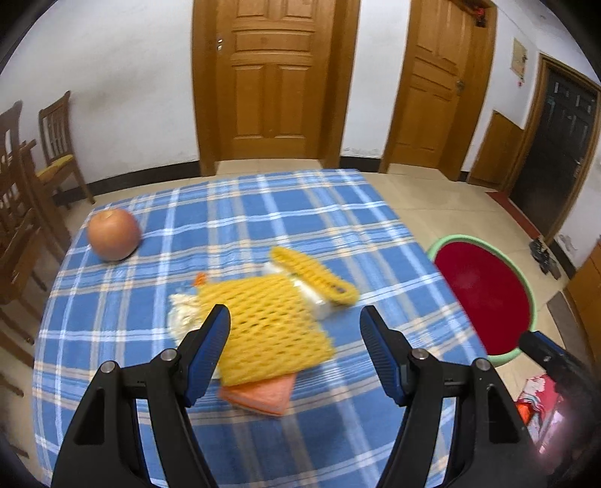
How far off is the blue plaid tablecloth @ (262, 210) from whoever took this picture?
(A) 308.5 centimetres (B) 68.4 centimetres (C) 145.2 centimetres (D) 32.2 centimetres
D
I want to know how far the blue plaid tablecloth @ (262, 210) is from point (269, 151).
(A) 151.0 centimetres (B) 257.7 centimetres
A
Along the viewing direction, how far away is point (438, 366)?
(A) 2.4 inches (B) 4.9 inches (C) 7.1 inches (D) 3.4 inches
A
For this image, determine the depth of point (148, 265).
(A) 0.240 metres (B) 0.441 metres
A
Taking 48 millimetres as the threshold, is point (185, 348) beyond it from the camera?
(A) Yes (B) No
A
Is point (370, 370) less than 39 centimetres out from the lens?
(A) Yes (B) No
A
